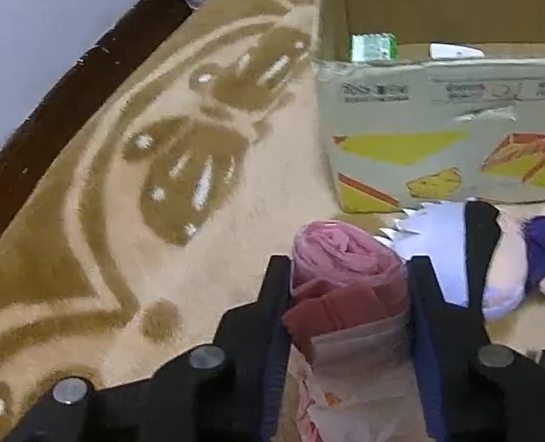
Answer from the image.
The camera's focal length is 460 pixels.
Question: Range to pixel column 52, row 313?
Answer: ~10.8 inches

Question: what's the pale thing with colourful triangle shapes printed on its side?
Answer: it's an open cardboard box.

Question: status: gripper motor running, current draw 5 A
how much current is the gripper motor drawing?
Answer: 5 A

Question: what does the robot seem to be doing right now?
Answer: it seems to be gripping a rolled-up bundle, maybe to pick it up or move it.

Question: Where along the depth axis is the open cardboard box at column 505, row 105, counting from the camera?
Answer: ~6.5 inches

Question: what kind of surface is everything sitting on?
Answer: a fuzzy tan and brown patterned blanket or rug

